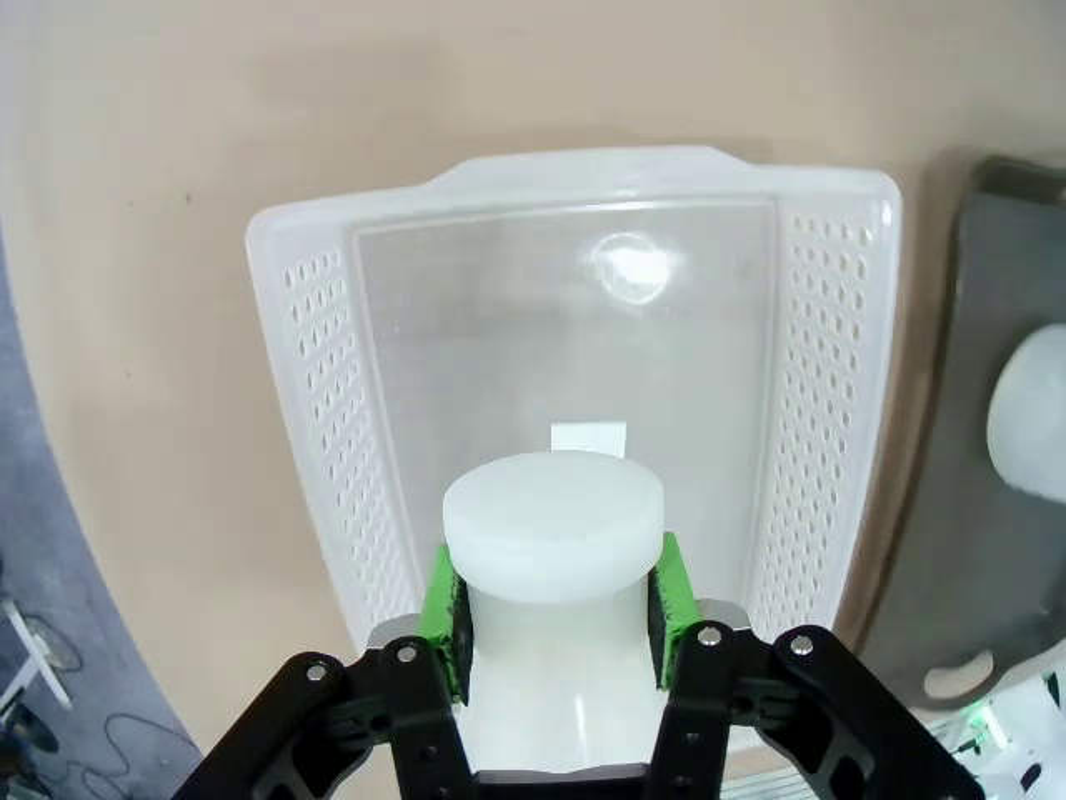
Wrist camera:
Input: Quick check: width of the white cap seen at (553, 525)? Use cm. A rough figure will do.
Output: 5cm.
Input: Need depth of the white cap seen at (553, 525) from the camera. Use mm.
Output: 124mm.
